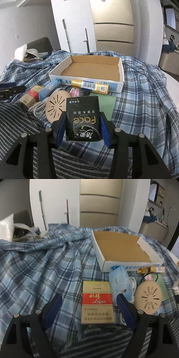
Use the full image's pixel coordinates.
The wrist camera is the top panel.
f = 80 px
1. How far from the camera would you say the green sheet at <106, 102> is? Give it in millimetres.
212 millimetres
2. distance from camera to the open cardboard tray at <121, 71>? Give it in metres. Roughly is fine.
0.26 metres
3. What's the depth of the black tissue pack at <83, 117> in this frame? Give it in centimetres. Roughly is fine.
11 centimetres
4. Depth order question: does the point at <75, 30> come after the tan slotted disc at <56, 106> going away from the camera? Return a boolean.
true
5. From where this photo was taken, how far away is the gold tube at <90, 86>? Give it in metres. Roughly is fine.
0.20 metres
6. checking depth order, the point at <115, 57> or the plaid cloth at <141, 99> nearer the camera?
the plaid cloth at <141, 99>
